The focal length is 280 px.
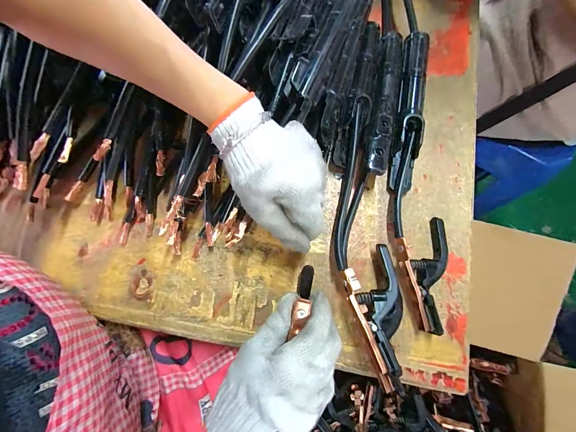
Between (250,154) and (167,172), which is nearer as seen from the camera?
(250,154)

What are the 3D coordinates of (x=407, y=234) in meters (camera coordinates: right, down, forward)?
(0.136, 0.021, 0.316)

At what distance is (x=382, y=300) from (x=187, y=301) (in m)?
0.205

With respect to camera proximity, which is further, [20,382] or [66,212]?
[66,212]

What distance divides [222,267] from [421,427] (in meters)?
0.366

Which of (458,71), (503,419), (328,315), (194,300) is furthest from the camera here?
(503,419)

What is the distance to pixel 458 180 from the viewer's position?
1.081ft

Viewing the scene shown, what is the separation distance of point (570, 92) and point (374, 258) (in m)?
0.413

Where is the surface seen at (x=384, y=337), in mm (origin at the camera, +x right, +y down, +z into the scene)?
(87, 109, 251)

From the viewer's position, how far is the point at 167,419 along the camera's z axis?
0.358 m

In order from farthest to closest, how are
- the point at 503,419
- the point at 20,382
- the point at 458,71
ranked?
1. the point at 503,419
2. the point at 458,71
3. the point at 20,382

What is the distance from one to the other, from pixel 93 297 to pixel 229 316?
0.153 meters

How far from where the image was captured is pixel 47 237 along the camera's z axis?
32.6 cm

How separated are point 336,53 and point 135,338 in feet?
1.361

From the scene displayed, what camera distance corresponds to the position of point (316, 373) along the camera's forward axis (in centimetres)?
23.5

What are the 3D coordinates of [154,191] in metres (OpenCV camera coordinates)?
(-0.155, -0.028, 0.322)

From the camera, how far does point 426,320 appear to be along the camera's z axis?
279mm

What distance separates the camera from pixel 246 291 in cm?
30.7

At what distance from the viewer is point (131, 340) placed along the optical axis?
1.158 feet

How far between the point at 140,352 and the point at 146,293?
104mm

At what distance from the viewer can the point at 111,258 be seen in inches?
12.49

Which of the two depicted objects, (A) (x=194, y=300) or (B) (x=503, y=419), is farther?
(B) (x=503, y=419)

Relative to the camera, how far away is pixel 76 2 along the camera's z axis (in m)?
0.177
